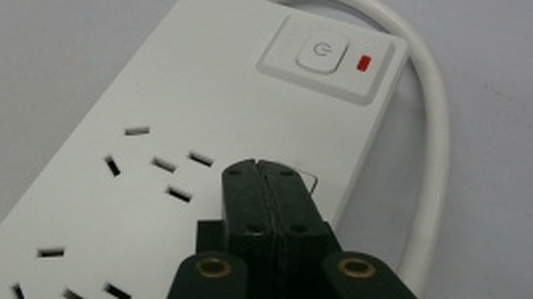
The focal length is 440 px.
What should the robot do to move the power strip at (258, 80) to where the power button at (318, 58) is? Give the distances along the camera's left/right, up/down and forward/back. Use millimetres.
19 right, then 7 up, then 1 back
Is the power button at (318, 58) narrow enough relative to a 30 millimeters gripper opening?
Yes.
